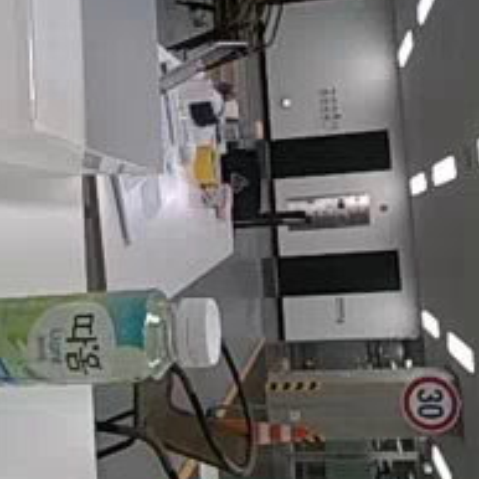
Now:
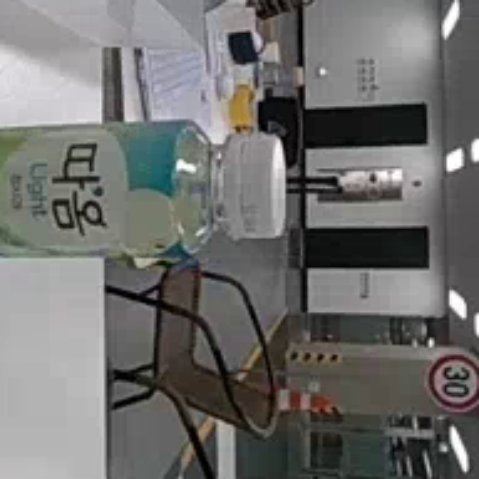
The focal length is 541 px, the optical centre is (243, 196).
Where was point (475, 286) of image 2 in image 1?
[445, 306]
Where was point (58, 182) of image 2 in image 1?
[69, 341]
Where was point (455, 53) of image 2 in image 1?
[412, 81]
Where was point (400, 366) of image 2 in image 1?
[378, 390]
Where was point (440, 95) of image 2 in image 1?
[400, 121]
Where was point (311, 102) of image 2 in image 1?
[277, 134]
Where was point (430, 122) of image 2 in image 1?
[393, 148]
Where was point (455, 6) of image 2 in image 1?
[408, 36]
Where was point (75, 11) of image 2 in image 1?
[62, 165]
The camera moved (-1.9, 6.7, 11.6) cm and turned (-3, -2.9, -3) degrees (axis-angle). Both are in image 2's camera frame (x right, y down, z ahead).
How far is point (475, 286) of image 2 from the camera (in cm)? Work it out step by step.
Match in image 1: (445, 306)
Lens distortion: small
Corrected for the turn = (445, 306) rotated by (3, 2.9, 3) degrees = (469, 290)
Parallax in x = 469 - 475 = -6 px, too small to triangulate
Depth ~ 672.5 cm
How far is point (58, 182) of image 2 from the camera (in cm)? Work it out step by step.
Match in image 1: (69, 341)
Lens distortion: small
Corrected for the turn = (69, 341) rotated by (3, 2.9, 3) degrees = (94, 301)
Parallax in y = 301 - 182 = 119 px
Pixels from centre = 301 - 196 = 105 px
Depth = (focal length * move down - pixels from centre * move ahead) / parallax = (541 * 6.7 - 105 * 11.6) / 119 = (3624.7 - 1218) / 119 = 2406.7 / 119 = 20.2 cm
